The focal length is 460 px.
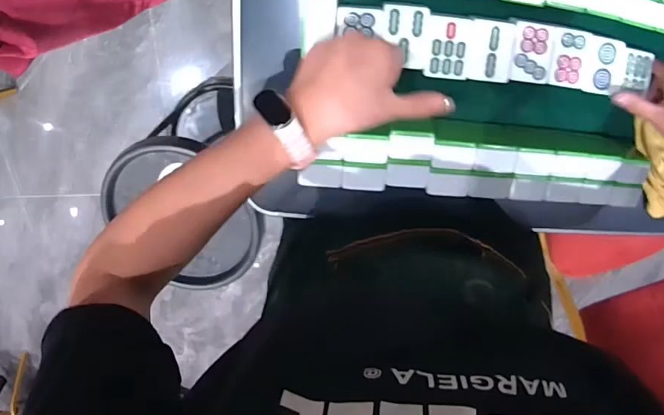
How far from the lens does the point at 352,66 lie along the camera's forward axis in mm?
331

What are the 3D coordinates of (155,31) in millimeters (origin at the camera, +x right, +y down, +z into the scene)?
(-501, -488, 1162)

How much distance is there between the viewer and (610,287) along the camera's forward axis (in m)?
1.64

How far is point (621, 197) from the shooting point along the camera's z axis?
0.44m

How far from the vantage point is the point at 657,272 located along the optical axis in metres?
1.50

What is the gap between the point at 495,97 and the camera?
0.44 m

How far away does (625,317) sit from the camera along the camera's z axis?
83.0 centimetres

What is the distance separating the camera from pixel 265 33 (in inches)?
16.50

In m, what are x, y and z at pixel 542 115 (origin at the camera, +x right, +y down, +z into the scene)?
(0.233, -0.100, 0.467)

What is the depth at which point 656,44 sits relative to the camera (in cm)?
38.5

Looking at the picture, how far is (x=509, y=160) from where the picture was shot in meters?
0.43
